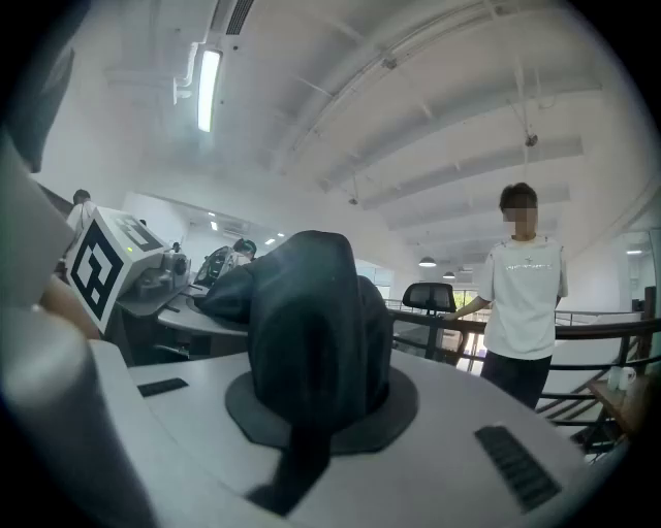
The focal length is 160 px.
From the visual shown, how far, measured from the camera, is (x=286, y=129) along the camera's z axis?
6.917 feet

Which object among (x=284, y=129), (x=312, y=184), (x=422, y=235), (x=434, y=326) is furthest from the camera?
(x=422, y=235)

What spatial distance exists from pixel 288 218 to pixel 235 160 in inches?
71.66

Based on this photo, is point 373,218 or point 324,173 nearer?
point 324,173

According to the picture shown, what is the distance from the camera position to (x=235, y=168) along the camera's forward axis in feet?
9.373

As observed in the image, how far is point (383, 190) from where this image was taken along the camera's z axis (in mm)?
3852

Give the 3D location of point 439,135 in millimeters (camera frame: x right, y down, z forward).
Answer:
(1847, -2160, 1920)

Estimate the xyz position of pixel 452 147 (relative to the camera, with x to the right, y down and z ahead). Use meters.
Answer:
(2.242, -2.102, 2.069)

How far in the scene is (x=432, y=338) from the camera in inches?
35.66

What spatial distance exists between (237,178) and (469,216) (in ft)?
19.898

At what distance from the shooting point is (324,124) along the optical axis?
199.8 cm

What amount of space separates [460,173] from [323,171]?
306.0 centimetres

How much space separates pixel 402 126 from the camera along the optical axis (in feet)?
6.317

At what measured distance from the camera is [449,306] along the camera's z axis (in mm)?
775

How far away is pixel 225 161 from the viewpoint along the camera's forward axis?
274.0 centimetres

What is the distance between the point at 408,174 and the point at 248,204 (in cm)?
366.6

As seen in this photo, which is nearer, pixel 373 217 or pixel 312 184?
pixel 312 184
